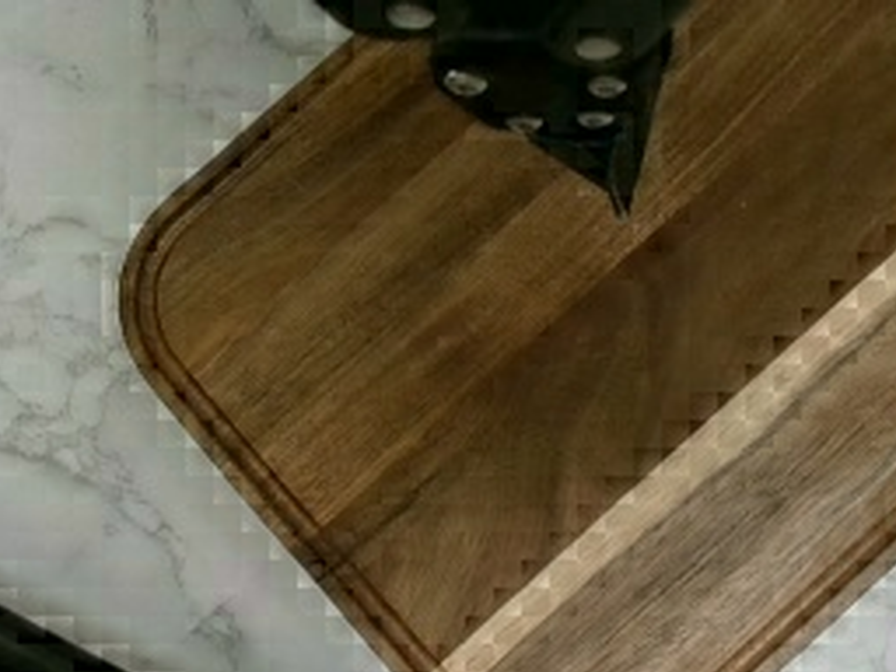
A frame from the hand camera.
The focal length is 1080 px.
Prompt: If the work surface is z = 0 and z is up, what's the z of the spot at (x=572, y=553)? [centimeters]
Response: 1.6 cm

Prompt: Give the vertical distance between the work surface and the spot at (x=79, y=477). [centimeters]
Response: 0.0 cm

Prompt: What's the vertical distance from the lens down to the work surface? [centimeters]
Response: 44.9 cm

